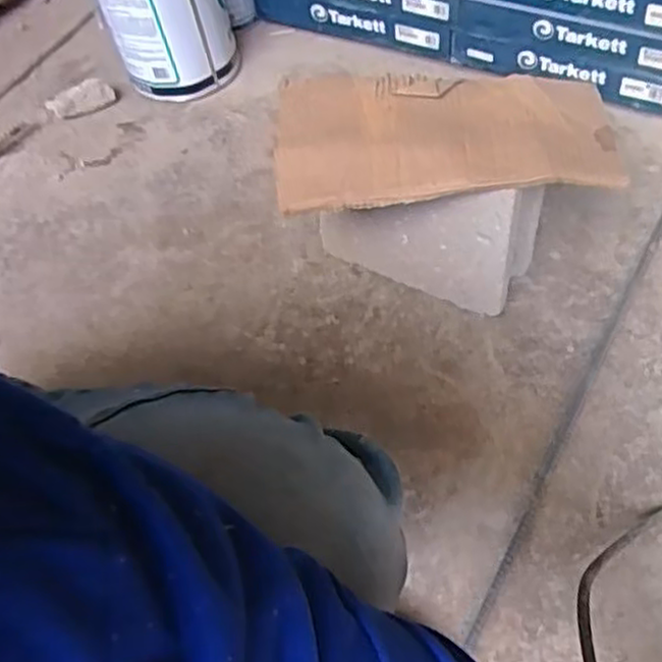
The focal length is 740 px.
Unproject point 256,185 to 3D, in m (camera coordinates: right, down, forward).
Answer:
(-0.094, -0.190, 0.999)

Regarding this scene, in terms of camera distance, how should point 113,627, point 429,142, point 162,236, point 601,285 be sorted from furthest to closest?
1. point 162,236
2. point 601,285
3. point 429,142
4. point 113,627

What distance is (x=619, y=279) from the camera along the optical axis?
2.711 ft

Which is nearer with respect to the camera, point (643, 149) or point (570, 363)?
point (570, 363)

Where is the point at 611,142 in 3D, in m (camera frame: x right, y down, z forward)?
(0.268, -0.178, 0.685)

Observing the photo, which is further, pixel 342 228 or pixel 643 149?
pixel 643 149

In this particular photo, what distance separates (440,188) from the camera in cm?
67.5

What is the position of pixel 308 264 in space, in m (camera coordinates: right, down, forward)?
(-0.024, -0.078, 0.895)

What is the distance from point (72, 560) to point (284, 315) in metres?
0.710

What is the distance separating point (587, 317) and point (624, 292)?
0.060 metres

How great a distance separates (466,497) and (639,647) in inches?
7.76

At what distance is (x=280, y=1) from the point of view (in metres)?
1.143

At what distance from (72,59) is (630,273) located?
3.050 ft

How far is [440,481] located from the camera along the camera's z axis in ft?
2.329

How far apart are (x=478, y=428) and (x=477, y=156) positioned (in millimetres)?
267

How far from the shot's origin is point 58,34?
128.3cm

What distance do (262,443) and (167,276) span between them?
656mm

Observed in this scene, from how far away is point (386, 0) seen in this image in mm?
1050

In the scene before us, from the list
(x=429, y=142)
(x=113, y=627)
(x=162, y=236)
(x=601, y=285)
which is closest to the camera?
(x=113, y=627)

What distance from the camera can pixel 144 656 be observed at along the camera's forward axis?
0.480ft

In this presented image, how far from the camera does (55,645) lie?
0.135 meters

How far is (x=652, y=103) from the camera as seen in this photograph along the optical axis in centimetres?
94.7
